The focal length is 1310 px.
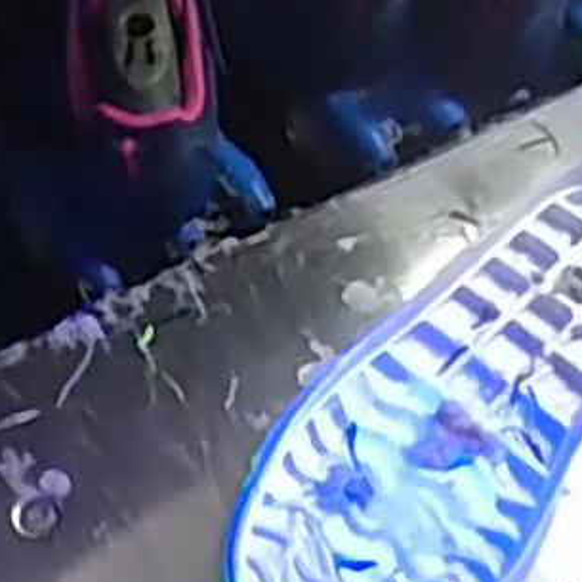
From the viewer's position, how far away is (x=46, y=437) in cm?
44.3

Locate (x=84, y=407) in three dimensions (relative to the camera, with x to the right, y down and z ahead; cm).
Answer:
(-7.2, 4.1, 45.1)

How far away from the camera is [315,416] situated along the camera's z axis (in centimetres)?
45.1

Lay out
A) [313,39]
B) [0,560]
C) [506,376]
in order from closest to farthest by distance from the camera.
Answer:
[0,560] → [506,376] → [313,39]

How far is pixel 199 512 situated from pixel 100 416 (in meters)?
0.05

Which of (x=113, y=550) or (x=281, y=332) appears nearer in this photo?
(x=113, y=550)

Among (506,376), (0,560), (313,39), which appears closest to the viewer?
(0,560)

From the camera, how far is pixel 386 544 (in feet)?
1.40

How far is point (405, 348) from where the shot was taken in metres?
0.47

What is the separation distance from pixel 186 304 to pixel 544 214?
5.69 inches

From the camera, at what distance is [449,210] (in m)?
0.52

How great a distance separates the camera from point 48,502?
43.0 centimetres

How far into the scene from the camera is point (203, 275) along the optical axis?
493 millimetres

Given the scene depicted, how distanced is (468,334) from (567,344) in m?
0.04

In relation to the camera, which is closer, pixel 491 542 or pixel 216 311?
pixel 491 542

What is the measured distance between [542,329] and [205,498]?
0.454 ft

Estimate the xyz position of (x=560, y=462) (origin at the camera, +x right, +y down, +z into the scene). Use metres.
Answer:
(0.090, 0.058, 0.449)

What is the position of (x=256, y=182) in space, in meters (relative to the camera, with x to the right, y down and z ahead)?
(-0.015, -0.047, 0.562)

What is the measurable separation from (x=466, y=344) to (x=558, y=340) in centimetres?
3.3

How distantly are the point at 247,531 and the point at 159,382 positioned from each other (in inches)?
2.71

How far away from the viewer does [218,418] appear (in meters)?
0.46

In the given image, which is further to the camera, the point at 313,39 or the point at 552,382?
the point at 313,39

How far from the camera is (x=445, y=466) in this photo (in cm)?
44.5
